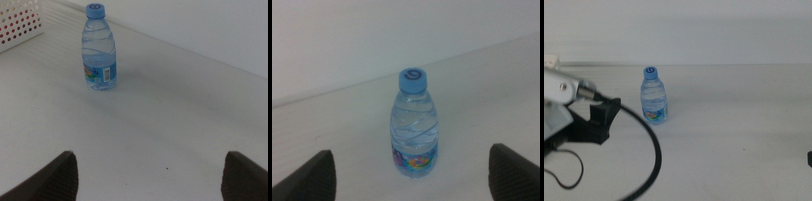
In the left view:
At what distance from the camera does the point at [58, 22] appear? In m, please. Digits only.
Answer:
0.733
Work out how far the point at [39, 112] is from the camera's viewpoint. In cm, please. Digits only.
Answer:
47.8
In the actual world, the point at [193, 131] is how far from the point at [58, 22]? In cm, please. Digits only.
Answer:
51.1
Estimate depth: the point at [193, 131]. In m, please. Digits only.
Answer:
0.456
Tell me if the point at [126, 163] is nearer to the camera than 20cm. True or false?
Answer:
false
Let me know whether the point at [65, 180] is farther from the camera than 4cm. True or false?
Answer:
true
